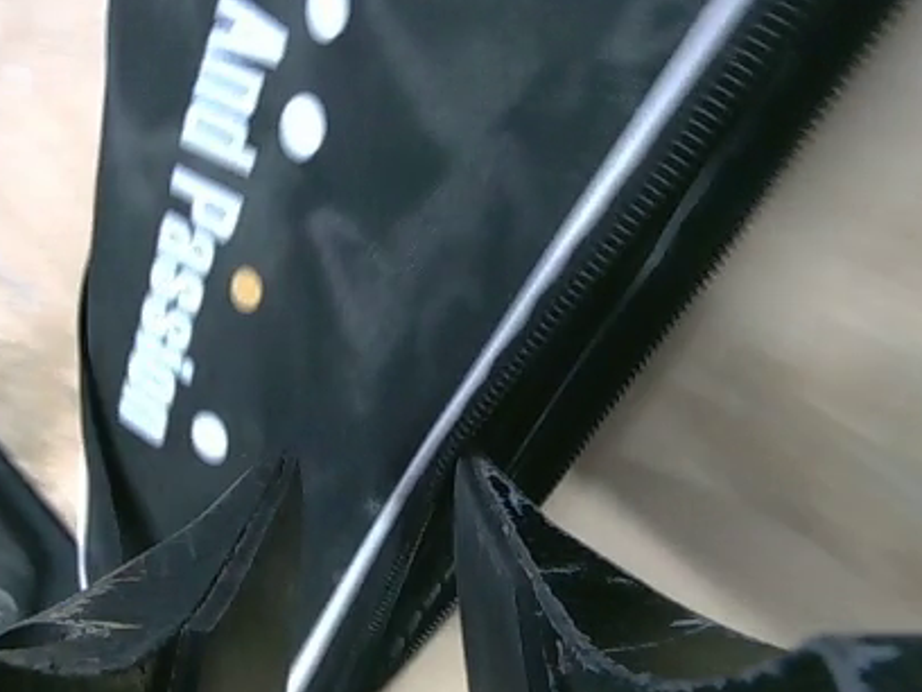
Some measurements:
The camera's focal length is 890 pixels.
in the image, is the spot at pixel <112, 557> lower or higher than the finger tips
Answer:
Lower
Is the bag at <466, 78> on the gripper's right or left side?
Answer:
Right
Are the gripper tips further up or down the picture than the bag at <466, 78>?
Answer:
Down
